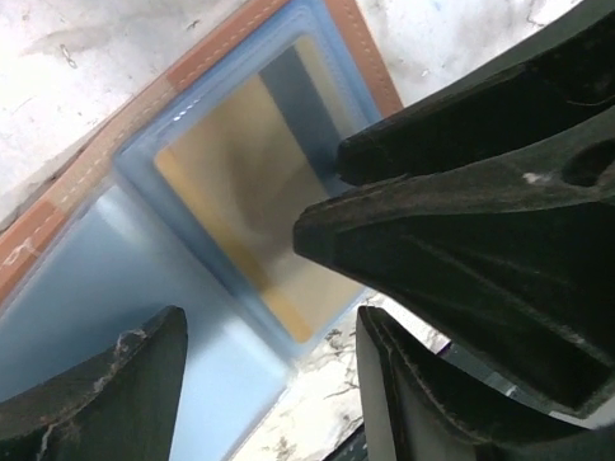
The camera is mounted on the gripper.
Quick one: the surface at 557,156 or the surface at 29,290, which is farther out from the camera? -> surface at 29,290
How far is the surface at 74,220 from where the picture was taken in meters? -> 0.132
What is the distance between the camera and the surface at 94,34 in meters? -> 0.128
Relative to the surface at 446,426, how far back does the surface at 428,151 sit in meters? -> 0.079
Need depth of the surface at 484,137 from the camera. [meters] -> 0.139
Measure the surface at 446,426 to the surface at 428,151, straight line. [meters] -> 0.093
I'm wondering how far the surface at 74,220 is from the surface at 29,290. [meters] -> 0.019
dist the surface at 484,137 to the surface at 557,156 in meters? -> 0.048
